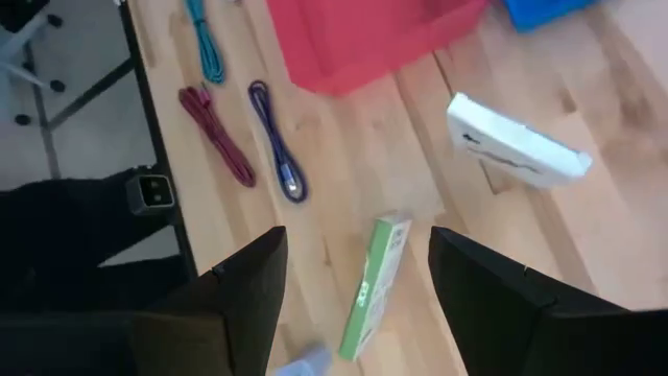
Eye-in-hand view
Which sideways nudge to the green packet seen at x=372, y=284 is the risky one with the whitish block seen at x=518, y=148 nearby, left or right from the camera's view?
right
Would it be a mistake to describe the whitish block seen at x=518, y=148 as being to the right of the green packet seen at x=372, y=284 in this photo?
no
